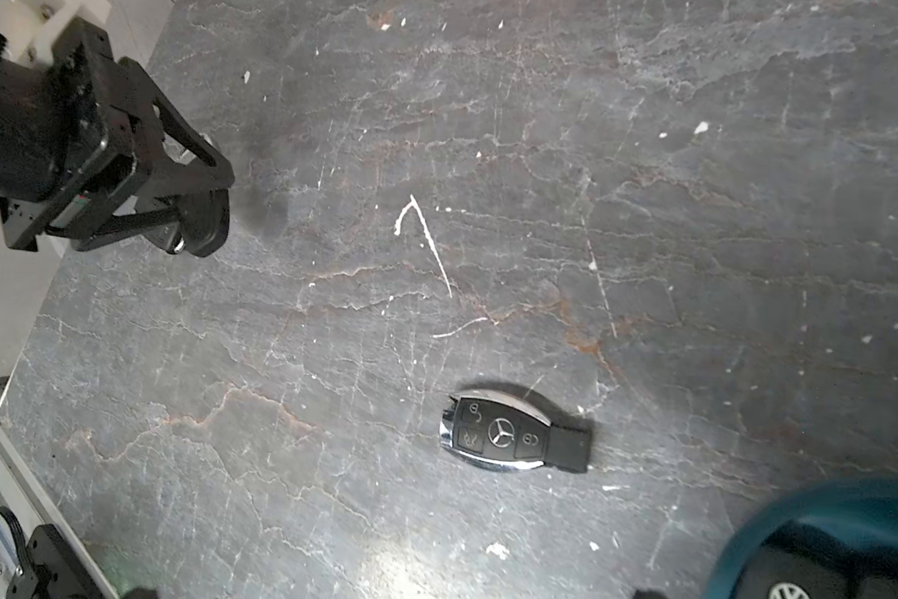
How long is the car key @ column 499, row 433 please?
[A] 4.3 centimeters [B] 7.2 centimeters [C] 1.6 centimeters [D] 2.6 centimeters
[B] 7.2 centimeters
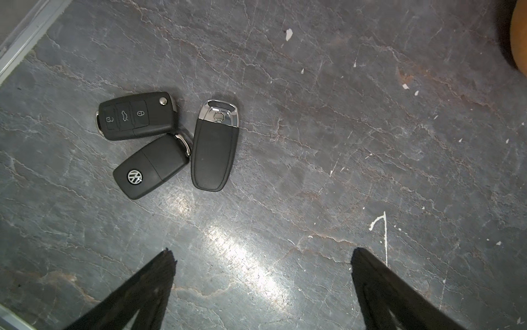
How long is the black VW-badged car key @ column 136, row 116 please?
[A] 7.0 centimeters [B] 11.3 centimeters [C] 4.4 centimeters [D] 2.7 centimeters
[A] 7.0 centimeters
